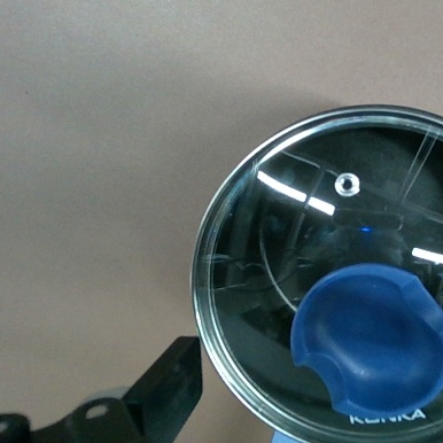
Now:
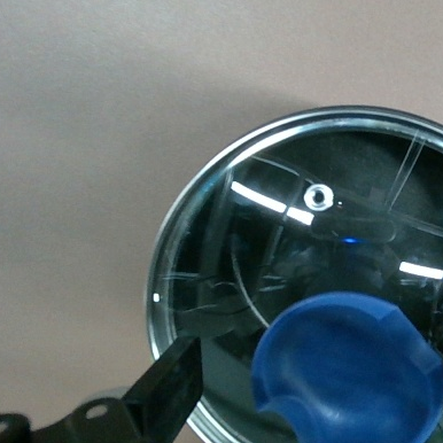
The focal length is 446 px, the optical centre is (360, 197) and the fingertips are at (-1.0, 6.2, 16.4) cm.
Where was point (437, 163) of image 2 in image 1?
out of view
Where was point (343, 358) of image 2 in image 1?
[369, 321]
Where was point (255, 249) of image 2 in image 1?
[281, 234]
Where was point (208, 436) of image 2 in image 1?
[243, 396]
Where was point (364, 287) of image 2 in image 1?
[387, 261]
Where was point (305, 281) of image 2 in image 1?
[330, 261]
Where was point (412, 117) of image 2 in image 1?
[428, 115]
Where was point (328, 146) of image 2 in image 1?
[349, 141]
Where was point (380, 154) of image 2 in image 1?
[396, 148]
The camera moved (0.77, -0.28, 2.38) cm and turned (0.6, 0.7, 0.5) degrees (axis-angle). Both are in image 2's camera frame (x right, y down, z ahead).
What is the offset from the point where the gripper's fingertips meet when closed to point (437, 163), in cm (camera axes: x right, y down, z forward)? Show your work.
Same point in image 1: out of view, so can't triangulate
Estimated depth ≈ 18.3 cm
Right of the camera = (x - centre x) · depth / focal length = (437 - 360) · 18.3 / 446 = 3.2 cm
Down from the camera = (y - centre y) · depth / focal length = (163 - 197) · 18.3 / 446 = -1.4 cm
From the fingertips = (right, down, depth) - fingertips = (3.2, -1.4, 18.3) - (-1.0, 6.2, 16.4) = (4.2, -7.6, 1.9) cm
Between the fingers? no
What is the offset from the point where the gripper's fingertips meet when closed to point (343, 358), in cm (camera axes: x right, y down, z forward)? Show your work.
Same point in image 1: (369, 321)
Lens distortion: small
Corrected for the turn = (369, 321) rotated by (-0.6, -0.7, -0.5) degrees = (365, 326)
Parallax in y = 326 - 358 = -32 px
Pixels from centre = 326 - 197 = 129 px
Depth = (focal length · move down - pixels from centre · move ahead) / parallax = (446 · (-0.28) - 129 · 2.38) / (-32) = (-124.88 - 307.02) / (-32) = -431.9 / (-32) = 13.5 cm
Right of the camera = (x - centre x) · depth / focal length = (343 - 360) · 13.5 / 446 = -0.5 cm
Down from the camera = (y - centre y) · depth / focal length = (358 - 197) · 13.5 / 446 = 4.9 cm
From the fingertips = (right, down, depth) - fingertips = (-0.5, 4.9, 13.5) - (-1.0, 6.2, 16.4) = (0.5, -1.3, -2.9) cm
Between the fingers? maybe
